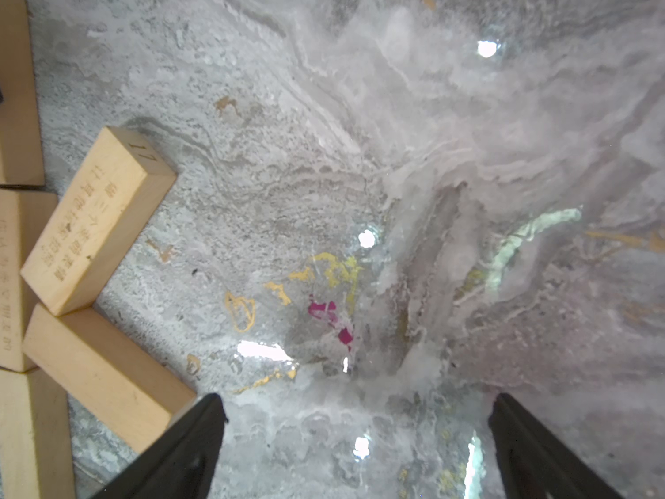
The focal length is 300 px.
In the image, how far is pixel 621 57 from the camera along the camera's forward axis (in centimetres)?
7.7

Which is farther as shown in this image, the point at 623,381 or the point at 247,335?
the point at 247,335

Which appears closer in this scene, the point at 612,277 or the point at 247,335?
the point at 612,277

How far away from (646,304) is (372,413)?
0.094 metres

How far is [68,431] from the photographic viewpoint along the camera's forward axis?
0.533 ft

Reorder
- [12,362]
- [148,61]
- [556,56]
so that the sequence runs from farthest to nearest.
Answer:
[12,362], [148,61], [556,56]

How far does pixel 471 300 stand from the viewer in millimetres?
97

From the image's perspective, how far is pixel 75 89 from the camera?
13.5 centimetres

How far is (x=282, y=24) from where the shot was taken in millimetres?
104

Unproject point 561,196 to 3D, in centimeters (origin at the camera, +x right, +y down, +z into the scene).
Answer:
(7.0, -1.5, 8.5)

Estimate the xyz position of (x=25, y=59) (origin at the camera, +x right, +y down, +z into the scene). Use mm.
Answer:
(-132, -77, 136)

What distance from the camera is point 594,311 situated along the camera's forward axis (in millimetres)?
87

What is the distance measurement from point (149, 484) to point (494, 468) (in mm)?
104

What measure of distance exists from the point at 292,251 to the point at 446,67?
7.8cm

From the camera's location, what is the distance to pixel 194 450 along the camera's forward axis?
84 millimetres

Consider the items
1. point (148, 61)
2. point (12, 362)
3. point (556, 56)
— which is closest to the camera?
point (556, 56)

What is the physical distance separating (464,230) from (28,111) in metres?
0.188

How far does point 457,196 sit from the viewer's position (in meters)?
0.094

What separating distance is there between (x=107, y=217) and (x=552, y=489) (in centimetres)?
15.9

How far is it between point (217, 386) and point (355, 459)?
6.4 centimetres

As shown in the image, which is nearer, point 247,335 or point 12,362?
point 247,335

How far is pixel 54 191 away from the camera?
0.147 m

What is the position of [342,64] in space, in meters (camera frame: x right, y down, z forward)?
(0.004, -0.059, 0.100)
